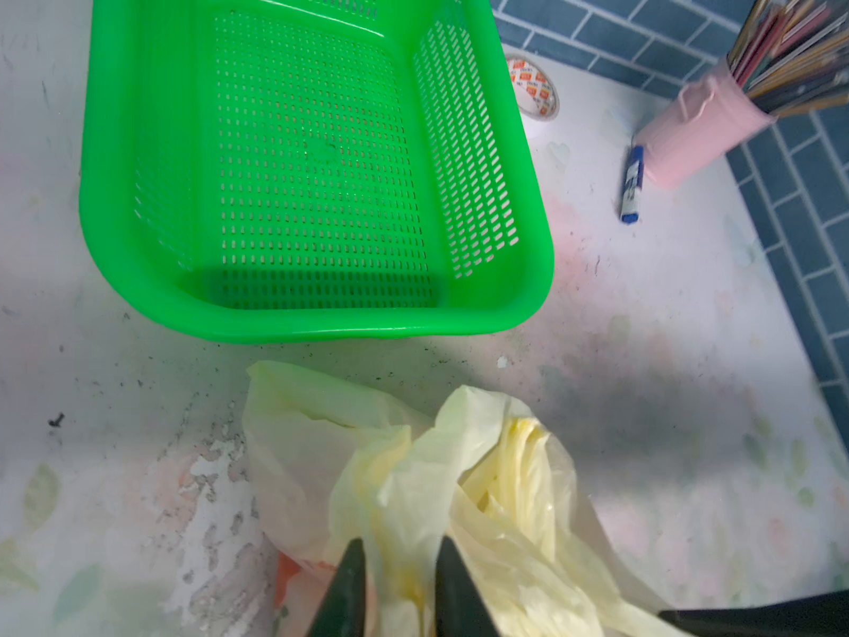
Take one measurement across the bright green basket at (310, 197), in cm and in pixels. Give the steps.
Real span ~ 26.8 cm
Opposite edges: (82, 170), (534, 170)
Span in pixels = 534 - 82 = 452 px
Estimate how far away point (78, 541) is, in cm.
20.0
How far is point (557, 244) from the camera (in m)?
0.401
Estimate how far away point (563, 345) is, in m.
0.364
